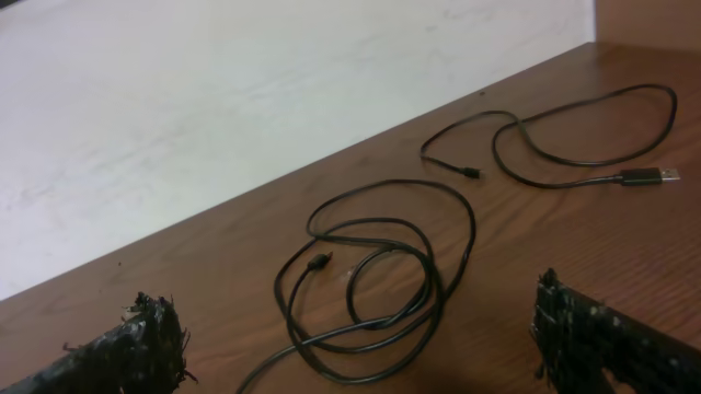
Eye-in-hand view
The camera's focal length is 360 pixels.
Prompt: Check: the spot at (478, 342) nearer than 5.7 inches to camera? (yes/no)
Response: no

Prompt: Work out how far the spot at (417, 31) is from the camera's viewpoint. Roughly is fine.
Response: 22 inches or so.

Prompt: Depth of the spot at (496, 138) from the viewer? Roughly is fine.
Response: 19 inches.

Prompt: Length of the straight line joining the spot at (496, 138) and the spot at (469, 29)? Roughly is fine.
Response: Around 9 inches, point to point.

